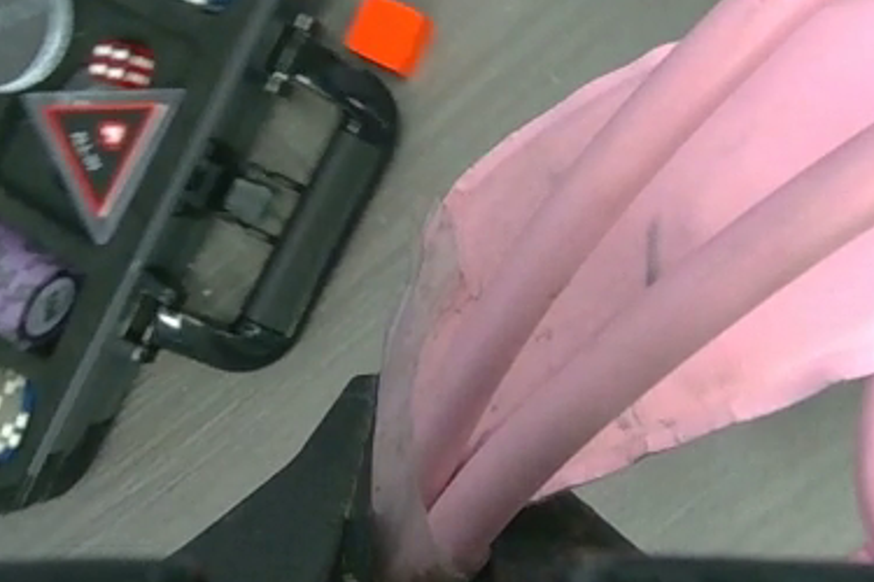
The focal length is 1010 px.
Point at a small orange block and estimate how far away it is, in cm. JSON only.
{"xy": [388, 36], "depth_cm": 40.8}
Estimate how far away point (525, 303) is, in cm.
9.1
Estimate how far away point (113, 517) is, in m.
0.459
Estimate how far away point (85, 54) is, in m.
0.417
